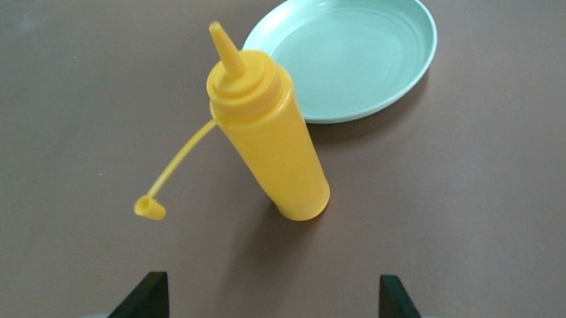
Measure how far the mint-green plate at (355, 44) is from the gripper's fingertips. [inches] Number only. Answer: 11.4
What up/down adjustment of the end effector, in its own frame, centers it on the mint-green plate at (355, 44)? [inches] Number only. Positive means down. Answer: -5.8
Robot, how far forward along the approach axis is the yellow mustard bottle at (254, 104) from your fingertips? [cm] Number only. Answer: 2.3
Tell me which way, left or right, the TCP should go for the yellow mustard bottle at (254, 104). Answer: left
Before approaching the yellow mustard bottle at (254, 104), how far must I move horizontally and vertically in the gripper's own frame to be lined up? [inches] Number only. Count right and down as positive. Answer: [-0.5, -3.2]
